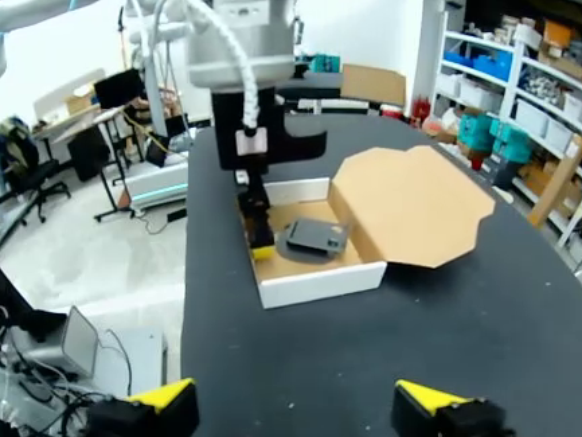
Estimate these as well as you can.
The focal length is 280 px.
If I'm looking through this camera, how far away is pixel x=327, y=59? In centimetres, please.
212.1 cm
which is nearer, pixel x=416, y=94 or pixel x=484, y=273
pixel x=484, y=273
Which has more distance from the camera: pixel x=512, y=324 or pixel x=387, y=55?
pixel x=387, y=55
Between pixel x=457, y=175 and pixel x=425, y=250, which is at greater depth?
pixel x=457, y=175
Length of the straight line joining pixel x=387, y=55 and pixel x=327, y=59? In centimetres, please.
153.2 cm
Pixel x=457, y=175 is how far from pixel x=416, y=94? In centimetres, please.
355.5 cm
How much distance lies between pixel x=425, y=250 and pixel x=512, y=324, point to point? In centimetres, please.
17.3 cm
